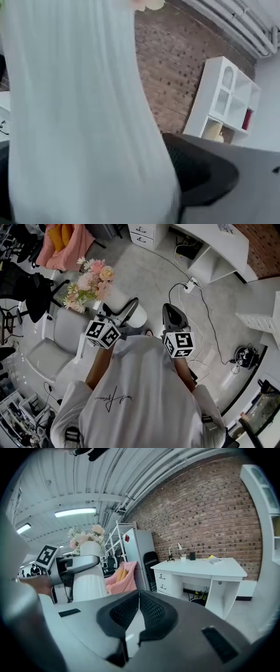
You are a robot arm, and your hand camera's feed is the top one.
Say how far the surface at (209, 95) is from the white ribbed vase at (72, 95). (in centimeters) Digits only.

171

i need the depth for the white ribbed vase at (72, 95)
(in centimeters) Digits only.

5

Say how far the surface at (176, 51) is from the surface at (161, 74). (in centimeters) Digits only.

34

